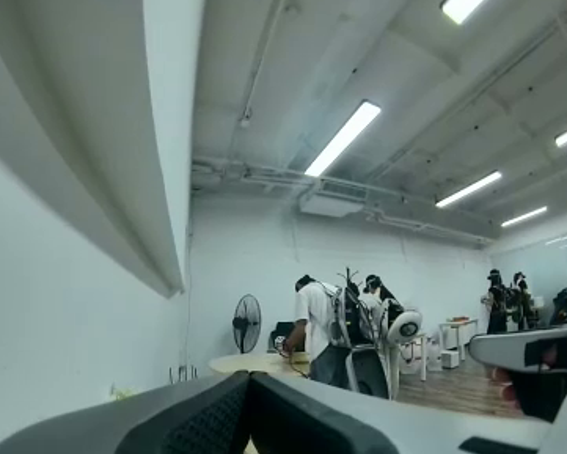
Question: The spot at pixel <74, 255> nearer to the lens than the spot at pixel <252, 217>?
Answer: Yep.

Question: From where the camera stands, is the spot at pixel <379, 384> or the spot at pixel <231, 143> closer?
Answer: spot at pixel <379, 384>

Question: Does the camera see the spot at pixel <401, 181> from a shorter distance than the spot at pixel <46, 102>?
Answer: Nope.

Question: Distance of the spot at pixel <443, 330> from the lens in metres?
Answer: 4.47

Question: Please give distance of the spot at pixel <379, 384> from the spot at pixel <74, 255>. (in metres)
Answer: 1.62

